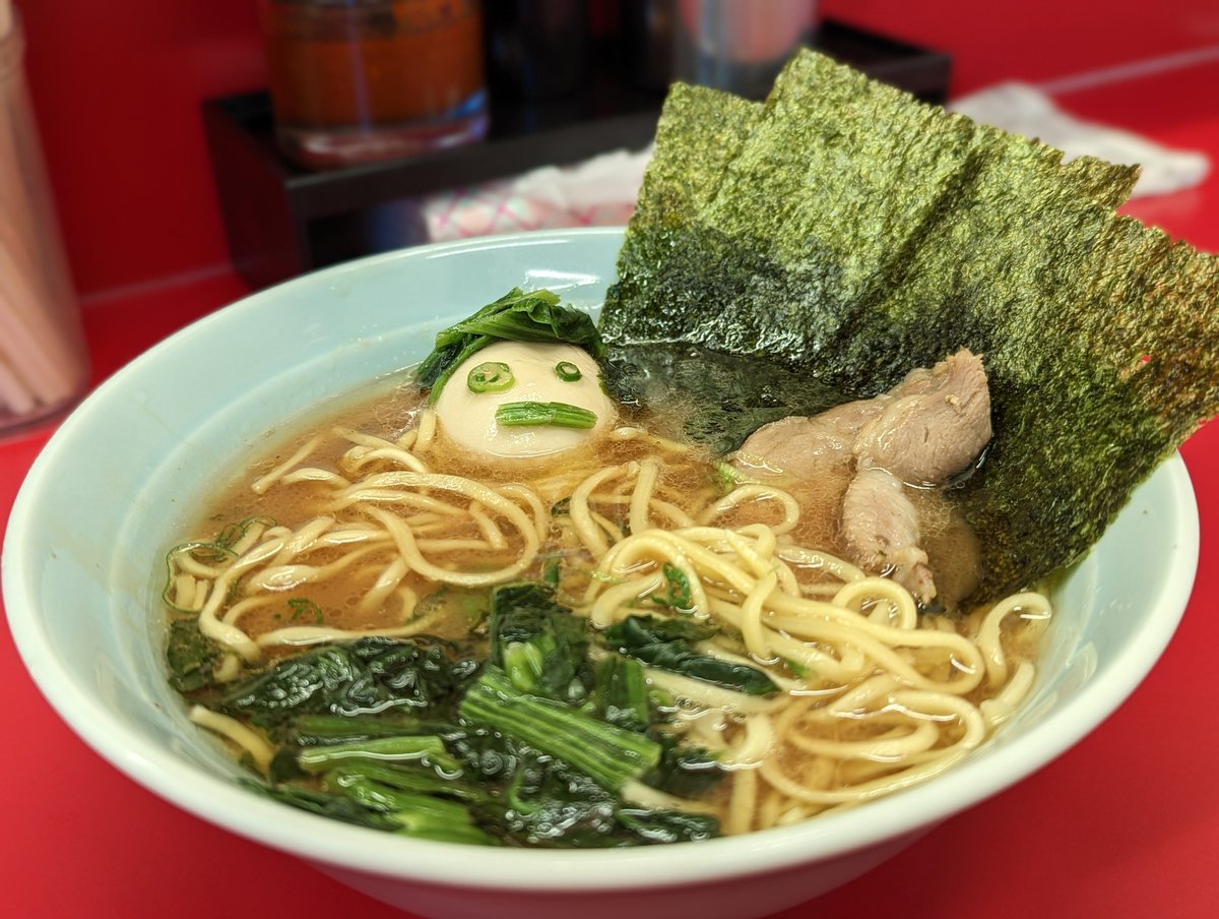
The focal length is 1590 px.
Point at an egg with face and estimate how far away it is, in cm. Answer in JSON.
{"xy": [524, 401], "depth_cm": 38.8}
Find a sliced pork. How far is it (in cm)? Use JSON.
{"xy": [885, 460], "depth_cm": 37.3}
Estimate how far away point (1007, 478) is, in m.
0.37
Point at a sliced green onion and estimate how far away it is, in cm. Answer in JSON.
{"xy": [543, 414], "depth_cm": 38.6}
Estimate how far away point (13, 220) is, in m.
0.43
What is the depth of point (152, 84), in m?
0.51
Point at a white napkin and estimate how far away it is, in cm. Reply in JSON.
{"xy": [1083, 137], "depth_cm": 61.3}
